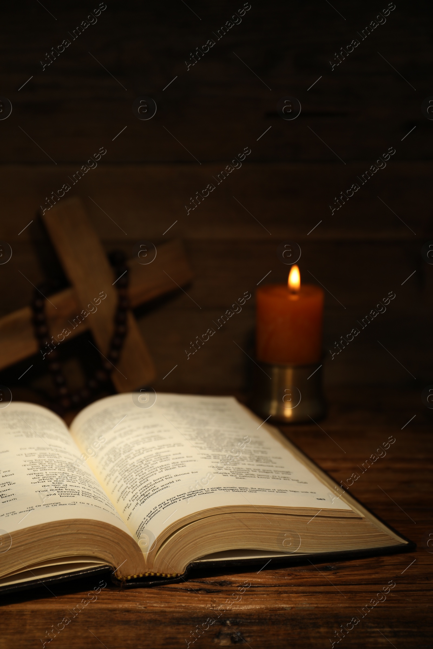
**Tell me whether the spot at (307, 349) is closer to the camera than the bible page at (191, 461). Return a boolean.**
False

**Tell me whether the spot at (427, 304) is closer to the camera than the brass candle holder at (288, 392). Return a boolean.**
False

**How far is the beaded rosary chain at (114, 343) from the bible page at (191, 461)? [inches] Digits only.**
7.5

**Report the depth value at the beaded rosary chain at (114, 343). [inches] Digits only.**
26.3

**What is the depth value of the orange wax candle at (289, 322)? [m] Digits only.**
0.622

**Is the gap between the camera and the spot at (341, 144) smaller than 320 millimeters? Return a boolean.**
False

